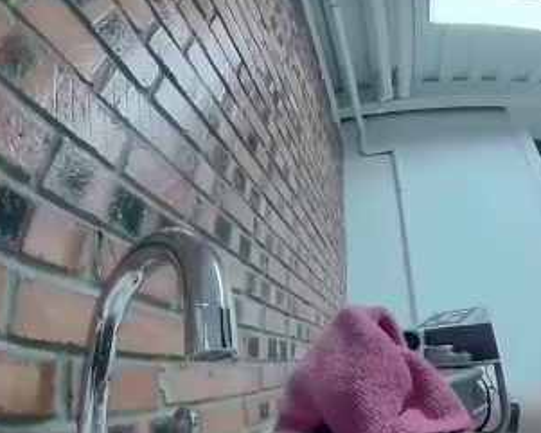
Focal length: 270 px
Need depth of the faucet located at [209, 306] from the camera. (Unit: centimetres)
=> 11.7 cm.
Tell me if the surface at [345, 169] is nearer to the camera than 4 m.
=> Yep.
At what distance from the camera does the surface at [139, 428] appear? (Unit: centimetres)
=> 24.3 cm.
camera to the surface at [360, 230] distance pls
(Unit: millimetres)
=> 1641 mm.
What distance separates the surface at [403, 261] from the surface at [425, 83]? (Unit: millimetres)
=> 1503 mm.
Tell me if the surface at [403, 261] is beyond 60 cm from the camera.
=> Yep.
